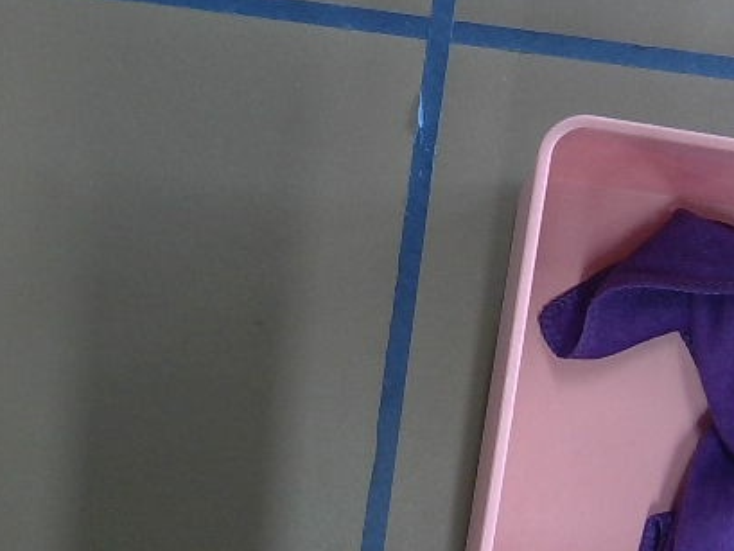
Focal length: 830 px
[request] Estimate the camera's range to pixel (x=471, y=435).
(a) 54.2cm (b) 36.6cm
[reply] (b)
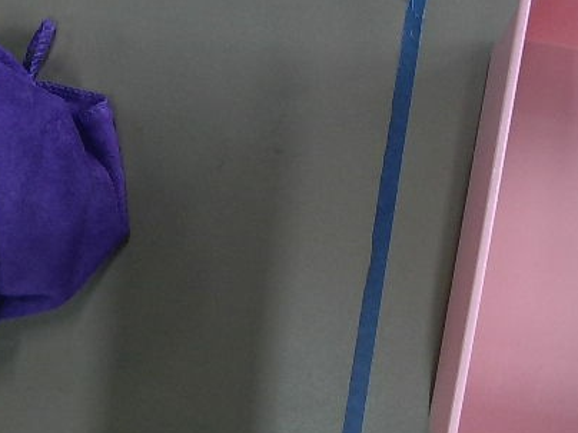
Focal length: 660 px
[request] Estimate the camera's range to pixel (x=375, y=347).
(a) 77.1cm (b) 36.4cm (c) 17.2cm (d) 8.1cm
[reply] (b)
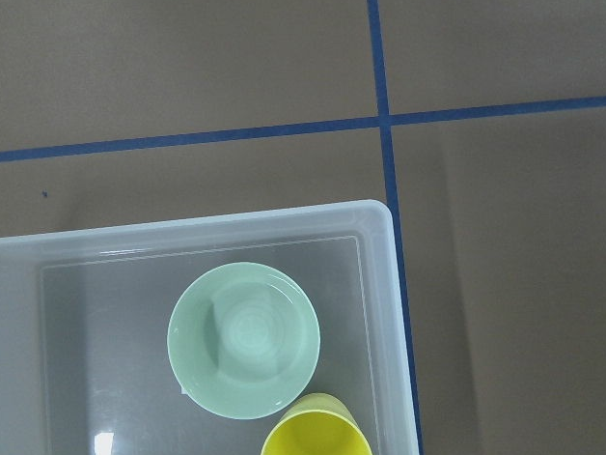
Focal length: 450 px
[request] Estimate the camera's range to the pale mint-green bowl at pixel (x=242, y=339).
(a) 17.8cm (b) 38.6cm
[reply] (b)
